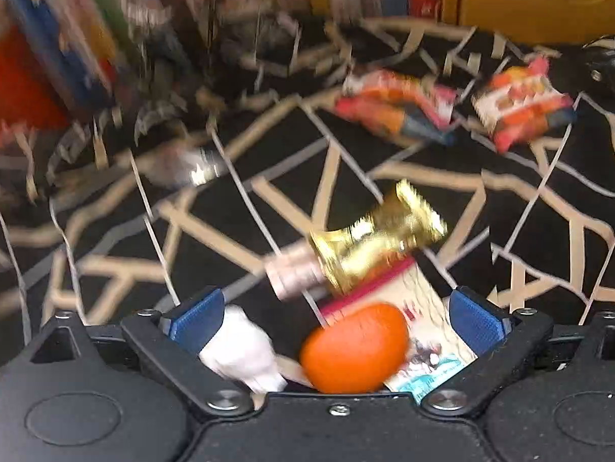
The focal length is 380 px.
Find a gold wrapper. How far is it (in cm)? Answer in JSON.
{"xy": [357, 253], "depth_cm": 20.0}
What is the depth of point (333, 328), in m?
0.181
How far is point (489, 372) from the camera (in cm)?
6.8
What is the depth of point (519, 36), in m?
0.283
